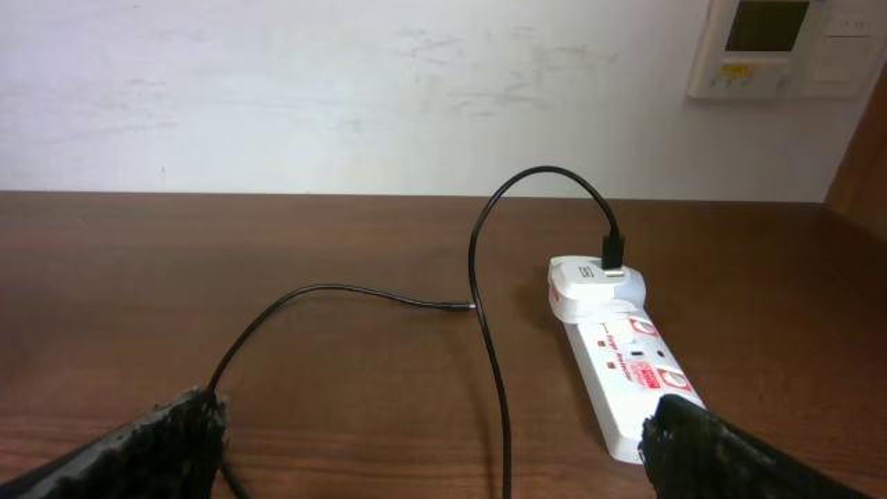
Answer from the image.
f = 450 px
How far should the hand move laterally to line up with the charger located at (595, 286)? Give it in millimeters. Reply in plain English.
116 millimeters right or so.
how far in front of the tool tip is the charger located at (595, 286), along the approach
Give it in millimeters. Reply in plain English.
Looks like 227 millimeters.
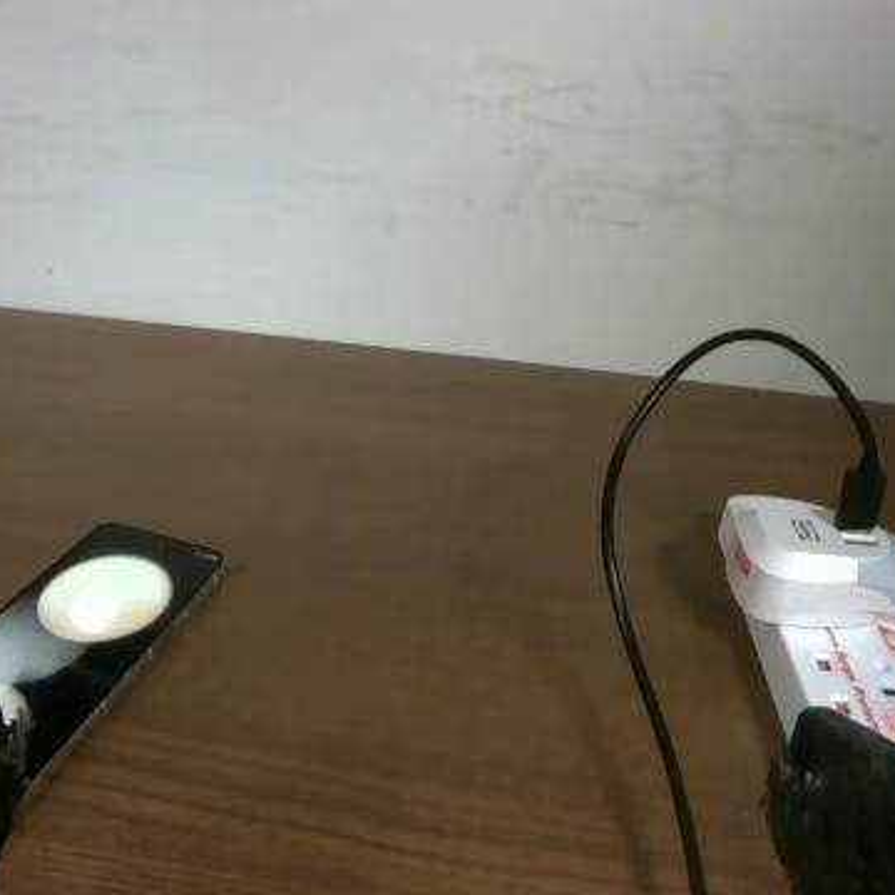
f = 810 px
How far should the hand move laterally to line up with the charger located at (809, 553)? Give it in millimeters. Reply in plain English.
165 millimeters right or so.
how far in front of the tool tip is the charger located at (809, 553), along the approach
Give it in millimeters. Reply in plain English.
Looks like 212 millimeters.
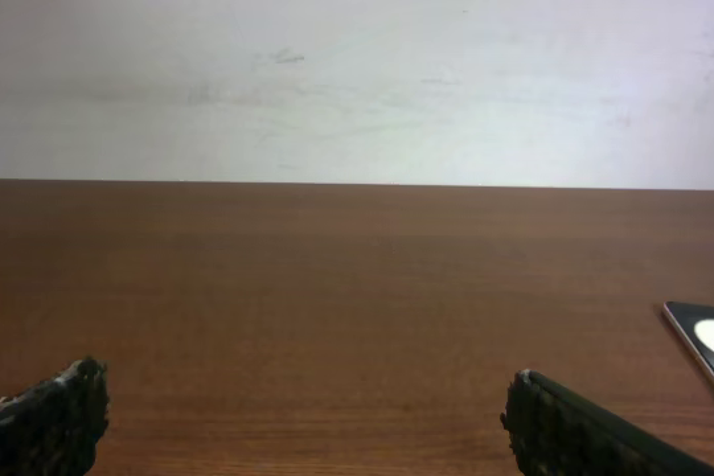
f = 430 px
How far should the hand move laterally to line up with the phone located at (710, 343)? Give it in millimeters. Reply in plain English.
314 millimeters right or so.
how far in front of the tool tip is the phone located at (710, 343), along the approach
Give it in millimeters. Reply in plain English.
Looks like 198 millimeters.
